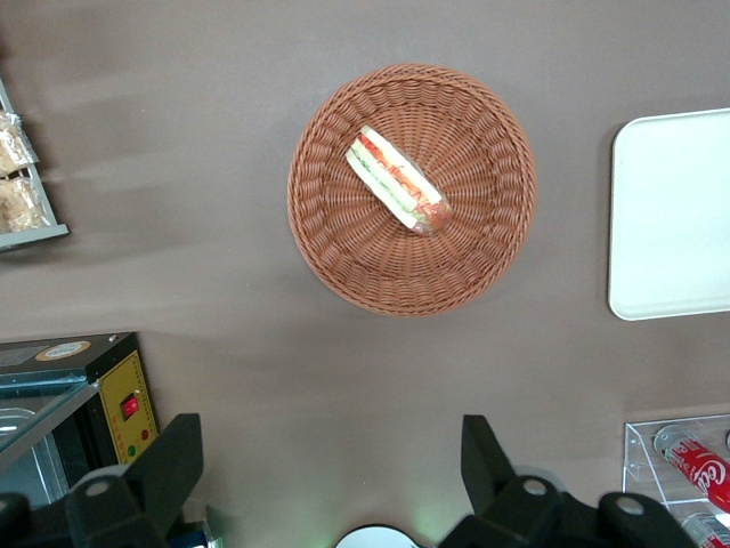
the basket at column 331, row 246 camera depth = 22.5 in
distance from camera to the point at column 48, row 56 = 21.2 in
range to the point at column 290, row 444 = 26.4 in
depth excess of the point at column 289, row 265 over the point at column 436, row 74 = 4.5 in
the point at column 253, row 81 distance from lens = 21.4 in
